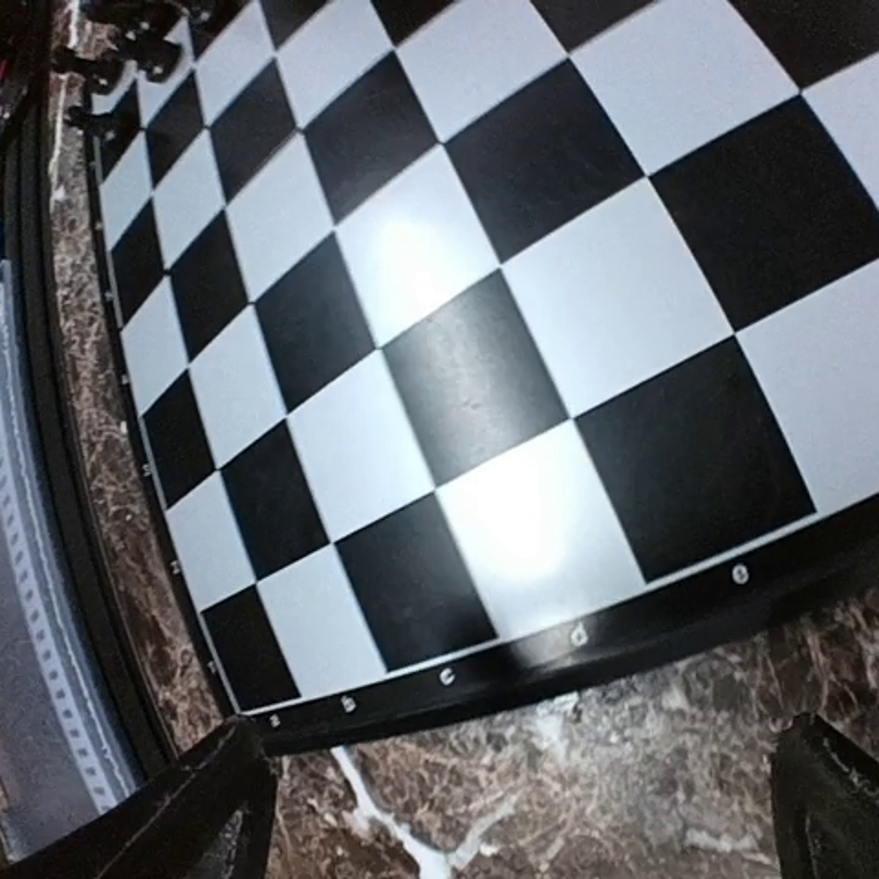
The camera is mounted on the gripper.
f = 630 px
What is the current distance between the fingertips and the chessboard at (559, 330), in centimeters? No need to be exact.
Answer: 7 centimeters.
